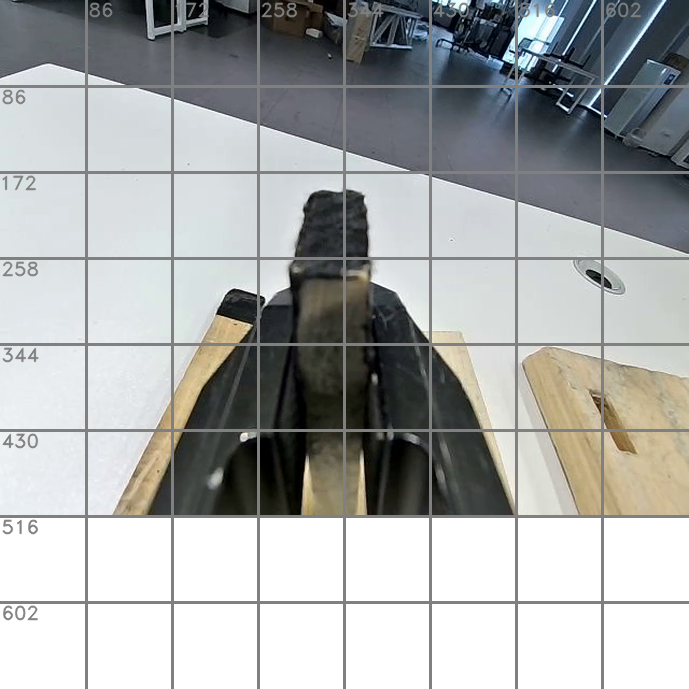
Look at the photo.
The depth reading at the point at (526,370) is 238 mm.
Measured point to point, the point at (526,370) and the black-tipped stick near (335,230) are 234 mm apart.
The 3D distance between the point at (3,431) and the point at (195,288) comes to 110 mm.
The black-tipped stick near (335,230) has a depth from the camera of 63 mm.
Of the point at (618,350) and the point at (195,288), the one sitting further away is the point at (618,350).
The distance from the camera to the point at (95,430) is 147 mm.
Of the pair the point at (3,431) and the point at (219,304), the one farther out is the point at (219,304).
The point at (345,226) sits 65 mm from the camera.
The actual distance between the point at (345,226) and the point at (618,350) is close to 339 mm.
